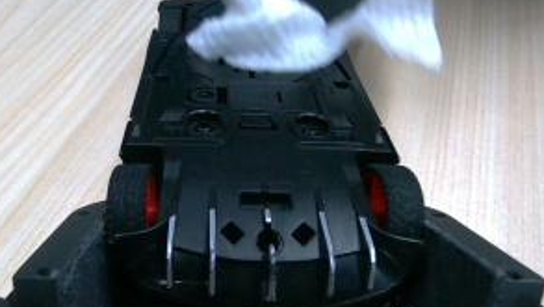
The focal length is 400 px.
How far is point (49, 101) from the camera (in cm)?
16.9
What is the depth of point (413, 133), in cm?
15.0
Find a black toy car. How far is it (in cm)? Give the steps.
Location: (264, 216)
Opposite edges: (122, 165), (419, 250)
Apparent size = √((419 - 122)² + (250 - 165)²) = 309 px
True size ≈ 6.0 cm
Distance = focal length · true size / apparent size = 400 · 6.0 / 309 = 7.8 cm
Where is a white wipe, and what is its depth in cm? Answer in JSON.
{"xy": [272, 36], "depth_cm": 11.3}
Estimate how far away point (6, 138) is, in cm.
15.9
